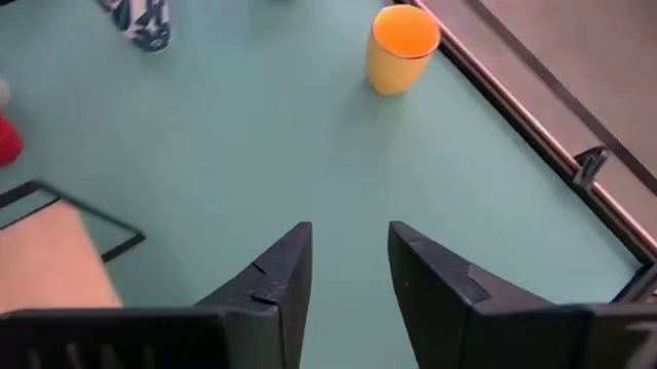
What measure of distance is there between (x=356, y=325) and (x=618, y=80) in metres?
2.10

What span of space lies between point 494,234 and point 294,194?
10.83 inches

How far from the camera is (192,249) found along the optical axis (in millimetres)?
415

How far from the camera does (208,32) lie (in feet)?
1.72

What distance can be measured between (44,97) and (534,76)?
1.94 m

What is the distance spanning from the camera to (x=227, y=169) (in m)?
0.45

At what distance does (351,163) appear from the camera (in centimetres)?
46.8

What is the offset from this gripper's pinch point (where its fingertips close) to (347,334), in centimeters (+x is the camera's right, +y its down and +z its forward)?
(1.4, 16.0, 28.6)

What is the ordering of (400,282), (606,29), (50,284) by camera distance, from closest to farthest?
(400,282), (50,284), (606,29)

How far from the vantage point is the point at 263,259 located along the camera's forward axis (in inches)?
3.06

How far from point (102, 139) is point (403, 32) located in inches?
17.14

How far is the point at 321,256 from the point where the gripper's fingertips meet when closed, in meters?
0.32

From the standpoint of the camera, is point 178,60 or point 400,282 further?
point 178,60

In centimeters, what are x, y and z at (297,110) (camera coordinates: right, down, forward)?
(-4.4, -10.9, 48.9)

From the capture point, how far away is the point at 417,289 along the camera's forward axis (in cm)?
8.1

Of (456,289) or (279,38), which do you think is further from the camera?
(279,38)

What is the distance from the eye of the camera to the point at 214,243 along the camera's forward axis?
1.377 feet

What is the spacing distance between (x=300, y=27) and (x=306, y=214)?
0.31 meters

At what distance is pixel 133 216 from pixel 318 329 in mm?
272

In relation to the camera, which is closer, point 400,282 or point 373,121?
point 400,282

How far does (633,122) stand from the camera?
1638mm

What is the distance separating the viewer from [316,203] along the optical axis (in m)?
0.45

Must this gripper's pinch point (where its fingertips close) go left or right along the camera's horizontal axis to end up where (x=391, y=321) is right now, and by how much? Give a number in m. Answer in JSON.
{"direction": "right", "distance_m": 0.068}

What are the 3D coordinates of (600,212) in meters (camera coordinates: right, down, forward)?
(0.383, 0.040, 0.463)

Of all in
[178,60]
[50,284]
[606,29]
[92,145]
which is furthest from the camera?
[606,29]

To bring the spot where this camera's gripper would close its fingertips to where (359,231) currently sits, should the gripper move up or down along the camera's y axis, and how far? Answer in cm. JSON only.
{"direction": "down", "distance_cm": 4.3}

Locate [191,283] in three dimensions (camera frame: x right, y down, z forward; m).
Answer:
(-0.164, 0.120, 0.403)
